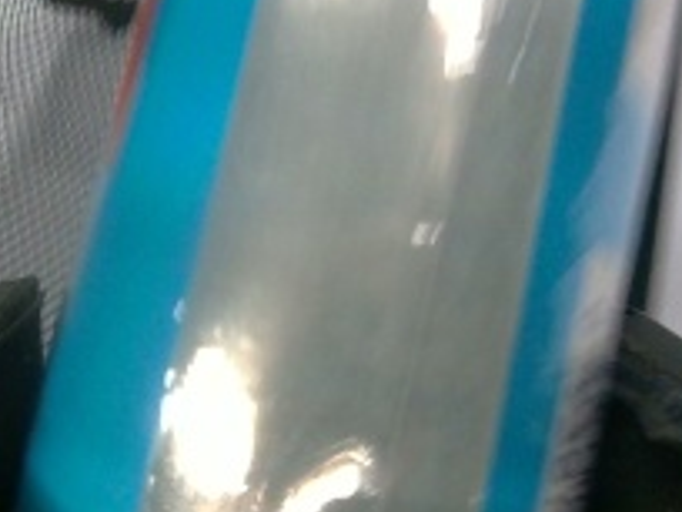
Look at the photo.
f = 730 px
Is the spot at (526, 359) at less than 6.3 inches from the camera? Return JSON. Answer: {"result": true}
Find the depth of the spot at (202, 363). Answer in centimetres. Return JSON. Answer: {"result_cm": 6.5}
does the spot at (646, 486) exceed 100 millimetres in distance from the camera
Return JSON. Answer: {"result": false}
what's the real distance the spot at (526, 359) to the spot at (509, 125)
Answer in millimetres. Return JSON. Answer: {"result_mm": 21}
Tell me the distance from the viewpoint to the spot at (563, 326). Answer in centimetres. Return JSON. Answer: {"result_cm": 7.3}
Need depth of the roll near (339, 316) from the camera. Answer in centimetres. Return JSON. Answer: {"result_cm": 6.6}
